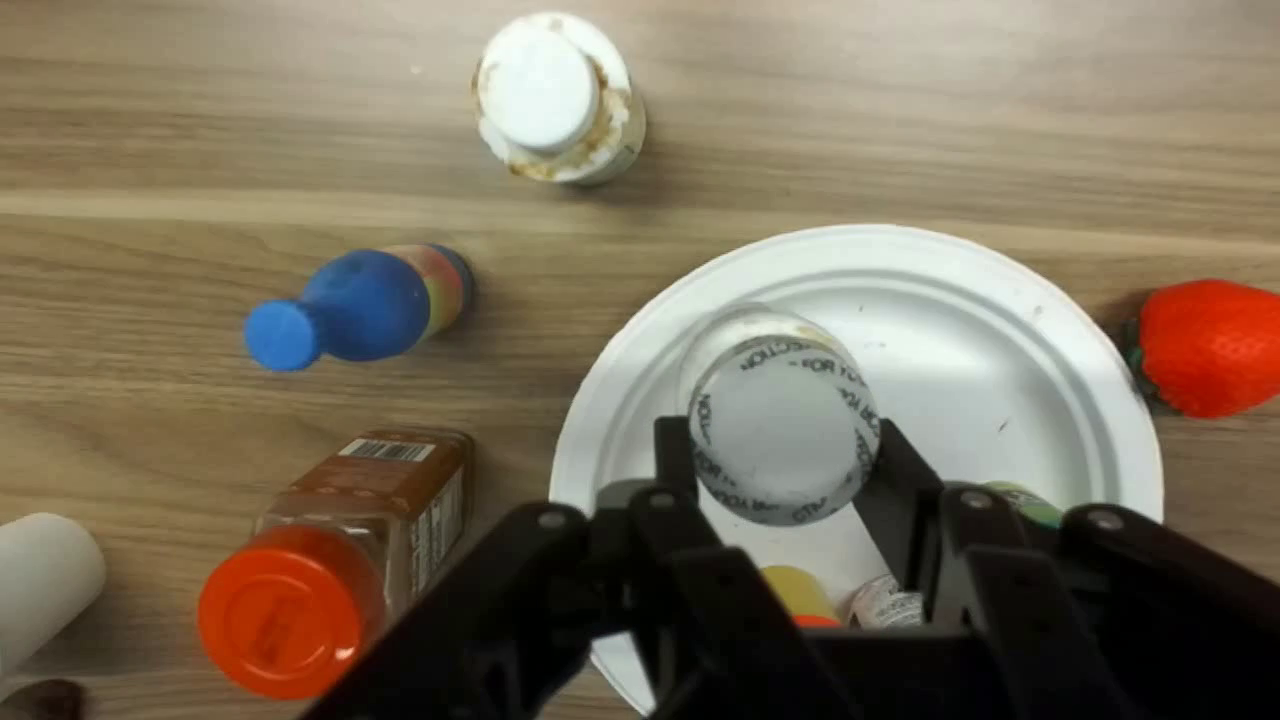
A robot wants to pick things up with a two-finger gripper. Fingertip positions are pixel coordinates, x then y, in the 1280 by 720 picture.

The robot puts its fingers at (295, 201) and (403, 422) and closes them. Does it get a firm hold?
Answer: Yes

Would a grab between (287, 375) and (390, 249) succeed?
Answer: Yes

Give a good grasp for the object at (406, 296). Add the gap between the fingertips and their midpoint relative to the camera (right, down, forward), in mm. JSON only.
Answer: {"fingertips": [[293, 252], [399, 362]], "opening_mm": 40, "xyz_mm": [-79, -15, 196]}

